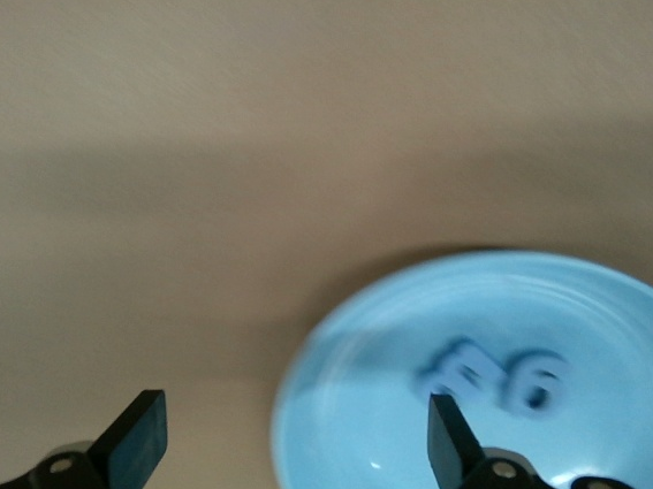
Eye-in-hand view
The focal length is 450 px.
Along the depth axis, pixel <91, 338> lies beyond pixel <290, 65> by 0.053 metres.
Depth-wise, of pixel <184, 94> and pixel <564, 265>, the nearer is pixel <564, 265>.
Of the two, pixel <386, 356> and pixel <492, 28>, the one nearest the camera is pixel <492, 28>.
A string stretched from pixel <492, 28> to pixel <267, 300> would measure 0.150 metres.
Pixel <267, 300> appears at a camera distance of 0.214 metres.
